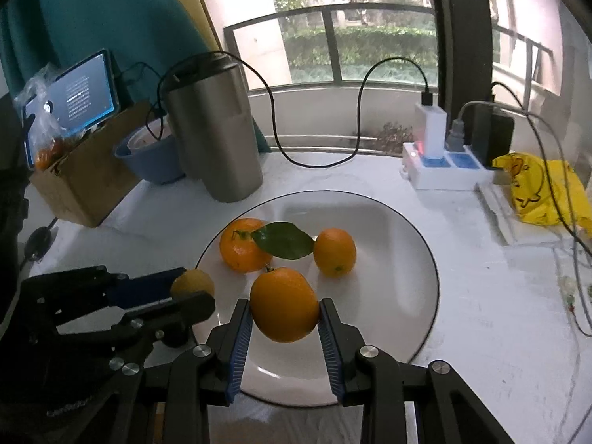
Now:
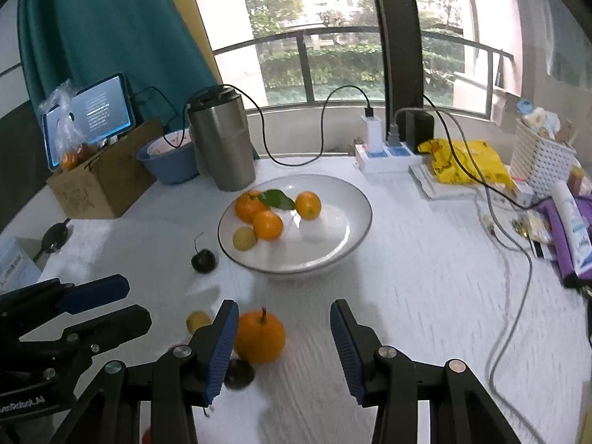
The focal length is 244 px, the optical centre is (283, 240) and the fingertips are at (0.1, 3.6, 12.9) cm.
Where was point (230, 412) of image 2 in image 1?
out of view
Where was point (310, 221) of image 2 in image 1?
[337, 279]
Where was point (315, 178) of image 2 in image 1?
[348, 198]
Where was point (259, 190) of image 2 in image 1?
[259, 217]
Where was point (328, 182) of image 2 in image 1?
[366, 209]
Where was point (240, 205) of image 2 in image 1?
[226, 244]
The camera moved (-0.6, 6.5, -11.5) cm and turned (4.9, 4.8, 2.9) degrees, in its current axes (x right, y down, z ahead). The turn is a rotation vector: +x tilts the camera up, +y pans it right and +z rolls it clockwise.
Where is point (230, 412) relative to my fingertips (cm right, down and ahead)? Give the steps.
Same point in image 1: out of view, so can't triangulate
Depth by eye ≈ 15.4 cm
Right of the camera ≈ -4.2 cm
Down from the camera ≈ 13.4 cm
From the fingertips = (right, down, depth) - fingertips = (-4.2, 13.4, 15.4) - (0.1, 3.6, 12.9) = (-4.3, 9.8, 2.5) cm
Between the fingers? no
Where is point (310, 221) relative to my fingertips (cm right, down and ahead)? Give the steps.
Same point in image 1: (337, 279)
Lens distortion: small
Corrected for the turn = (337, 279) rotated by (-4.9, -4.8, -2.9) degrees = (319, 298)
Disparity in y = 298 - 221 = 77 px
Pixels from centre = 298 - 240 = 58 px
Depth = (focal length · move down - pixels from centre · move ahead) / disparity = (244 · 6.5 - 58 · (-11.5)) / 77 = (1586 - (-667)) / 77 = 2253 / 77 = 29.3 cm
Right of the camera = (x - centre x) · depth / focal length = (310 - 283) · 29.3 / 244 = 3.2 cm
Down from the camera = (y - centre y) · depth / focal length = (221 - 240) · 29.3 / 244 = -2.3 cm
From the fingertips = (right, down, depth) - fingertips = (3.2, -2.3, 29.3) - (0.1, 3.6, 12.9) = (3.1, -5.9, 16.4) cm
Between the fingers? no
